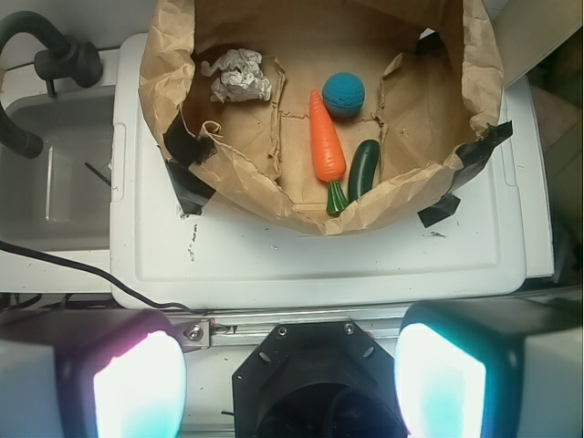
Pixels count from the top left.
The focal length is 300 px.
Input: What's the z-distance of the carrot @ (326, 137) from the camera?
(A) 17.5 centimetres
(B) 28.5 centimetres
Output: (B)
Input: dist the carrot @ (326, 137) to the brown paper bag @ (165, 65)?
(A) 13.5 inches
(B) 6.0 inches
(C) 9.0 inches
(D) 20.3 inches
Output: (B)
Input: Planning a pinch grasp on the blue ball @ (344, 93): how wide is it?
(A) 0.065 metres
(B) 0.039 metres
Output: (B)
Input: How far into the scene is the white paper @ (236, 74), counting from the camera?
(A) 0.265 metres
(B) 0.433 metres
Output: (A)
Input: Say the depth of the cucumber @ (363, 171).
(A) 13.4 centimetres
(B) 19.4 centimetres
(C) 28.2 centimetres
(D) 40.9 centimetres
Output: (C)
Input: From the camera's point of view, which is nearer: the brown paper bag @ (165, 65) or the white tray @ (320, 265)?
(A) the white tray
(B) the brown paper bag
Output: (B)
